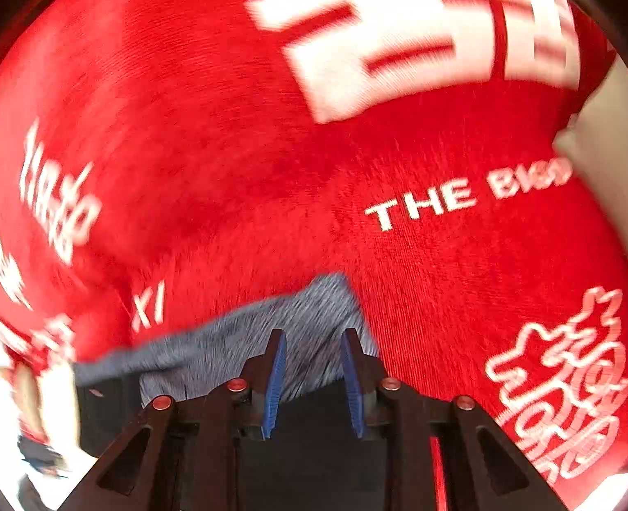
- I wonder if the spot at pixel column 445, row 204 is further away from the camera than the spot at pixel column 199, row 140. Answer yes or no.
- Yes
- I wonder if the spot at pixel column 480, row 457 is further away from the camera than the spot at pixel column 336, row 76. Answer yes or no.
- No
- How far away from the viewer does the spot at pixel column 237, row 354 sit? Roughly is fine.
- About 7 in
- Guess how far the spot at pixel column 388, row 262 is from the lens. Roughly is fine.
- About 7 in
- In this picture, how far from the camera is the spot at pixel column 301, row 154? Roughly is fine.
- About 8 in
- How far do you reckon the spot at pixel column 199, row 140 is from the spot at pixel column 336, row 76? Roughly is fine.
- About 4 in
